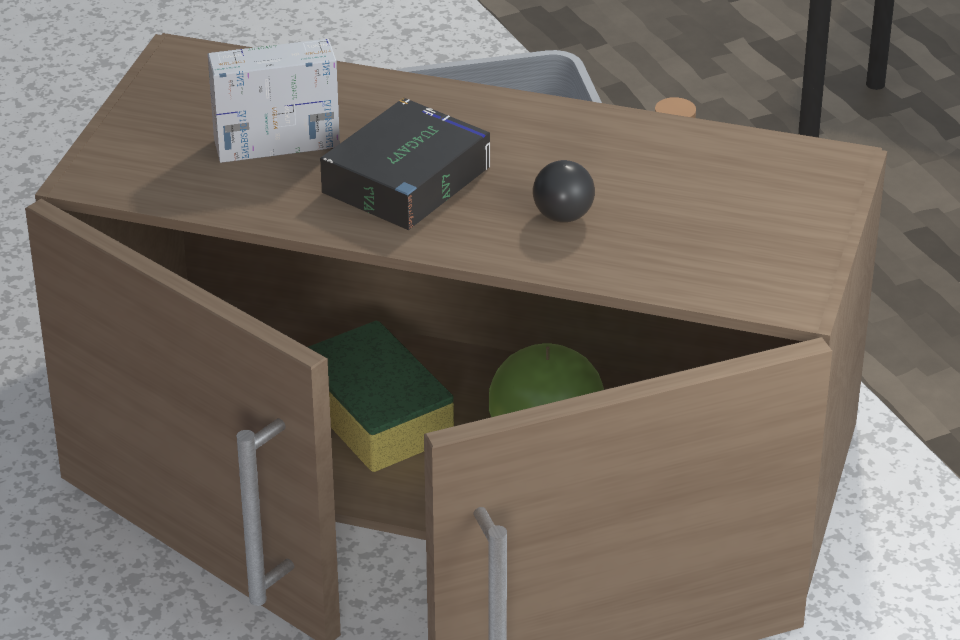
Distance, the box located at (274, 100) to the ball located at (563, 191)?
0.21 m
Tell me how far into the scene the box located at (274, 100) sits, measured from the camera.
1.70 m
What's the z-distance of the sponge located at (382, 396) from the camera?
1.82 m
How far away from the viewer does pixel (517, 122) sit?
1.75 m
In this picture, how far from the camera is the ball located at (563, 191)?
1.63 m
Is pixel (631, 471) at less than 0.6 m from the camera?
no
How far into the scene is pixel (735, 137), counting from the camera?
1.74 m
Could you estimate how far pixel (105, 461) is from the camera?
1.77 m
